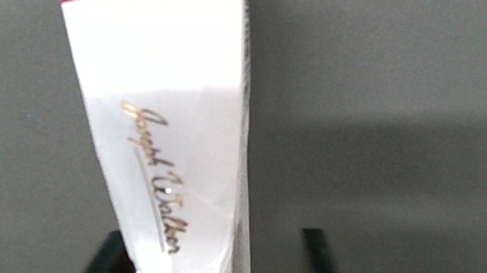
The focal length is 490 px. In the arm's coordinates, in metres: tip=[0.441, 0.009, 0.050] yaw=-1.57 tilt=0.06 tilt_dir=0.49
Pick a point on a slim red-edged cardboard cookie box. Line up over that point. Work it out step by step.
Slim red-edged cardboard cookie box: at (163, 135)
Going straight down, the gripper lands at: (212, 248)
Offset right in the picture ≈ -0.002 m
Offset up in the picture ≈ 0.053 m
Picture right, in the arm's axes = (cos(yaw), sin(yaw)) = (cos(-1.57), sin(-1.57)) = (0.001, -1.000)
Picture up, in the arm's axes = (-sin(yaw), cos(yaw)) = (1.000, 0.001)
Move = offset right × picture right + offset up × picture up = -0.002 × (0.001, -1.000) + 0.053 × (1.000, 0.001) = (0.053, 0.002) m
New position = tip + move = (0.441, 0.009) + (0.053, 0.002) = (0.494, 0.011) m
Length of the move = √(0.053² + 0.002²) = 0.053 m
Lined up to begin with (within 0.02 m)? 0.053 ≥ 0.02, so no
